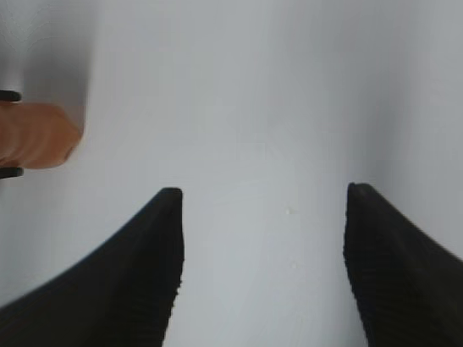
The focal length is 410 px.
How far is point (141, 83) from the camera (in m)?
0.399
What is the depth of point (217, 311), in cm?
39.4
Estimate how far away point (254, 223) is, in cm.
39.2
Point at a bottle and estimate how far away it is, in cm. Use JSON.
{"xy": [35, 136], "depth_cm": 35.2}
